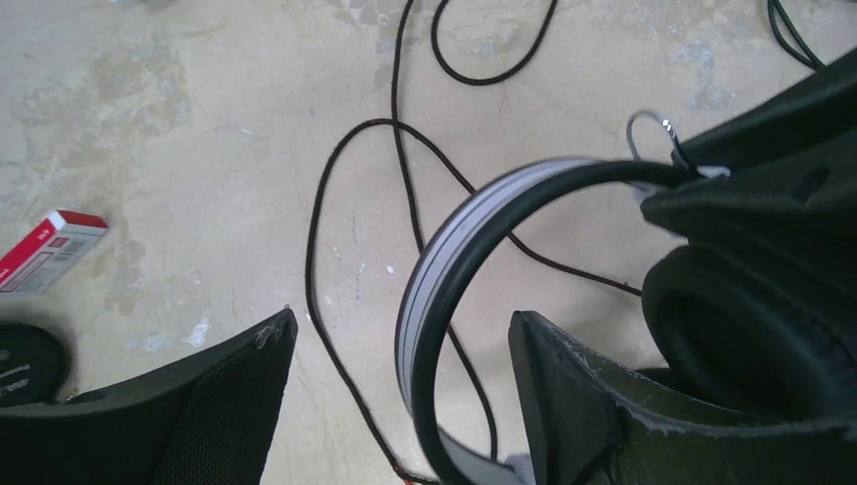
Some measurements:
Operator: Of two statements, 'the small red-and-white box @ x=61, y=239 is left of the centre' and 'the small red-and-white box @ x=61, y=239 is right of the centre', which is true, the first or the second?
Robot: The first.
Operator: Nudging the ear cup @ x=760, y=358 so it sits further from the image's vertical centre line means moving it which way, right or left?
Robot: Right.
